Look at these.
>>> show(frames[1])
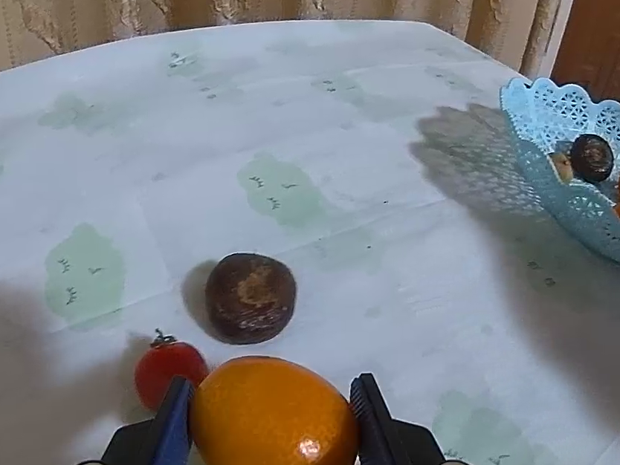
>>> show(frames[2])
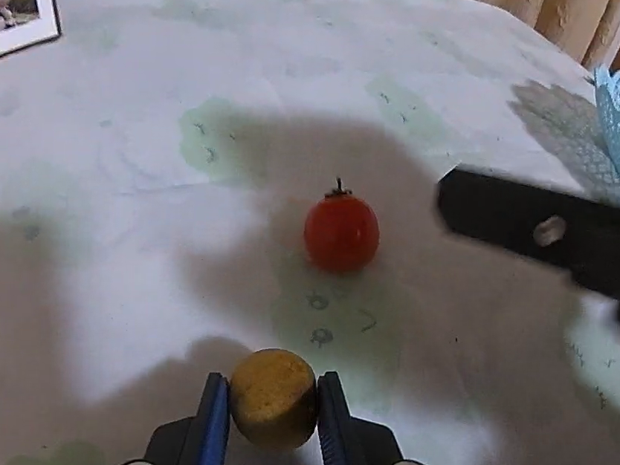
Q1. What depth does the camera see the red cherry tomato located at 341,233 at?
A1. Approx. 0.162 meters

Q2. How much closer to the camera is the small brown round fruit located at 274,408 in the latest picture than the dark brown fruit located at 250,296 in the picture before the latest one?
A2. 0.076 meters

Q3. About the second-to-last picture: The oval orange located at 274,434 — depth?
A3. Approx. 0.098 meters

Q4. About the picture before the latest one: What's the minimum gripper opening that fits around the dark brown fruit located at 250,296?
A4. Approx. 0.039 meters

